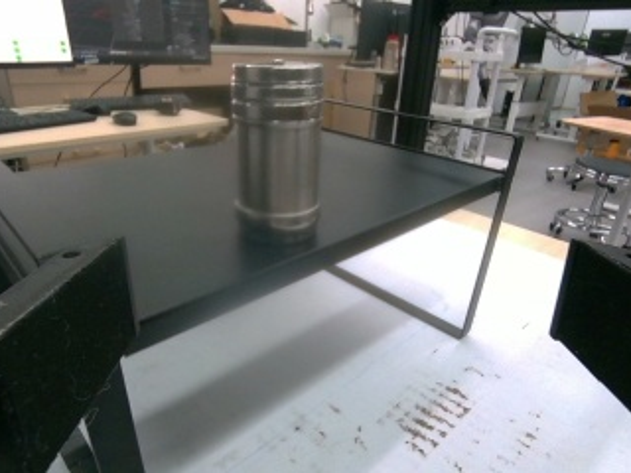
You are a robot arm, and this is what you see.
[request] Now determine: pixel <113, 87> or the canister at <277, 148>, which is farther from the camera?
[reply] Pixel <113, 87>, it's more distant.
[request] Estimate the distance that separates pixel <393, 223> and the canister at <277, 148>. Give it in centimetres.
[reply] My estimate is 8.9 centimetres.
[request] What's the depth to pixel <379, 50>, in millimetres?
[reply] It's 2754 millimetres away.
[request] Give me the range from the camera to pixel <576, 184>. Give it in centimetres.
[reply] The camera is 302.0 centimetres from pixel <576, 184>.
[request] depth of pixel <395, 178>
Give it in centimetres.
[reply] 31.3 centimetres or so.
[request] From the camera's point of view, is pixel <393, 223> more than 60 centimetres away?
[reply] no
